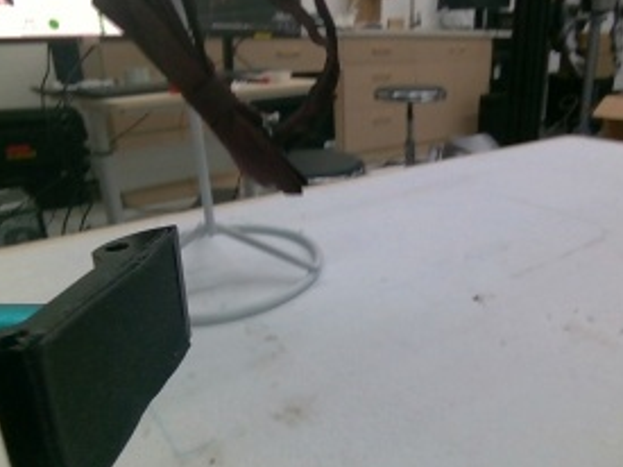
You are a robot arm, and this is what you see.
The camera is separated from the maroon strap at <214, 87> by 10.4 in.
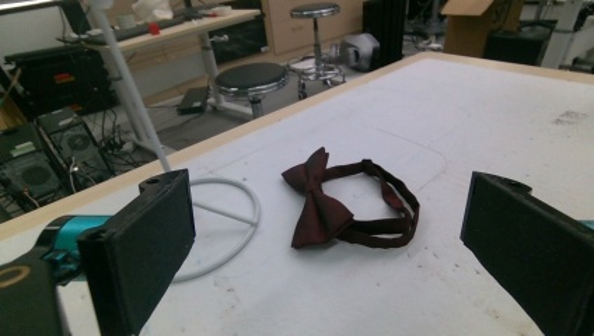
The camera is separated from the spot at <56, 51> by 83.8 in.
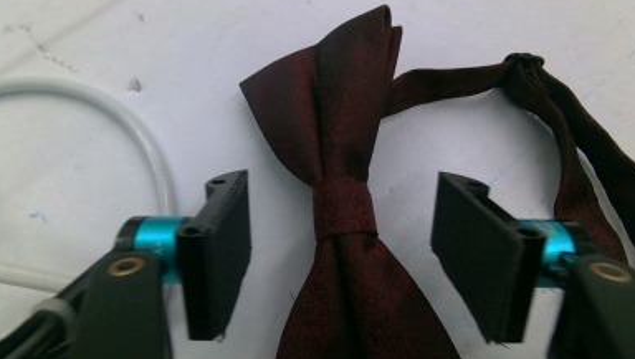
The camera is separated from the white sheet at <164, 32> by 5.8 in.
